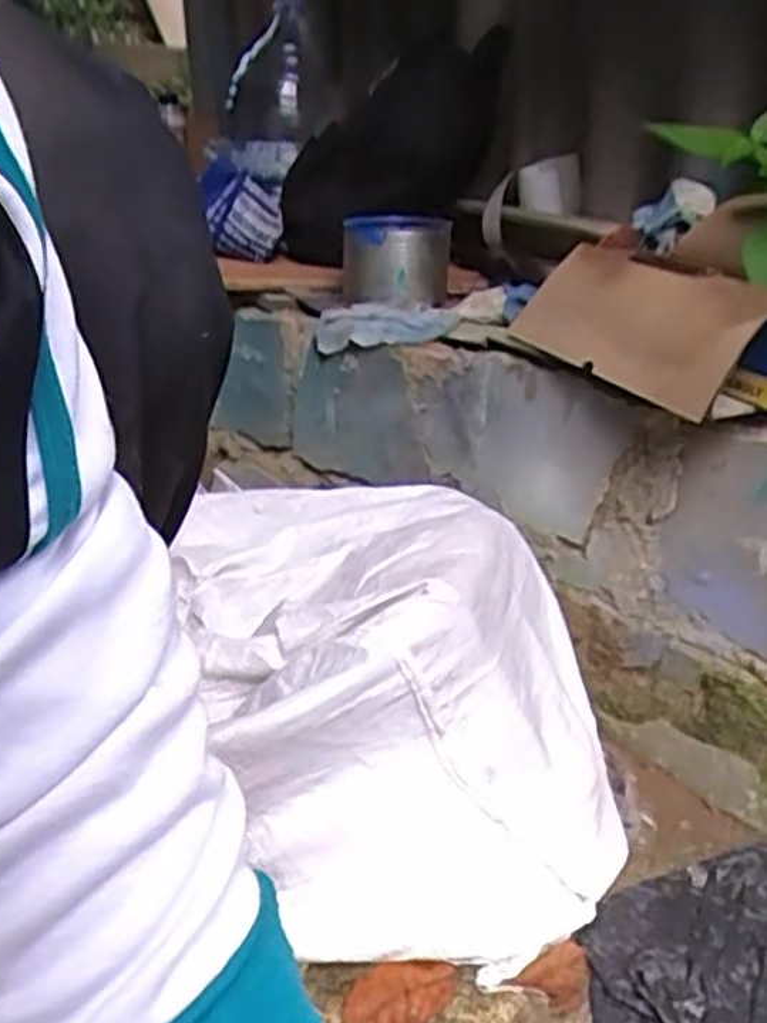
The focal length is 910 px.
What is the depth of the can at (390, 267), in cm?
124.1
